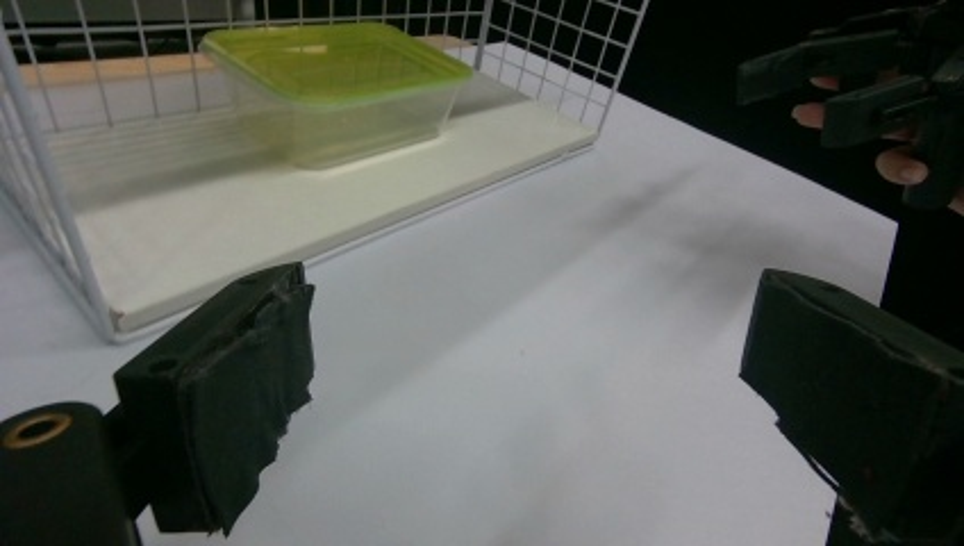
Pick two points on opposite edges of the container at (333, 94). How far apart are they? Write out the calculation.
Real span ≈ 14.8 cm
Opposite edges: (233, 101), (460, 90)
Apparent span = √((460 - 233)² + (101 - 90)²) = 227 px
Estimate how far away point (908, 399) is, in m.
0.064
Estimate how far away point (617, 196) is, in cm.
39.4
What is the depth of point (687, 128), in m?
0.562
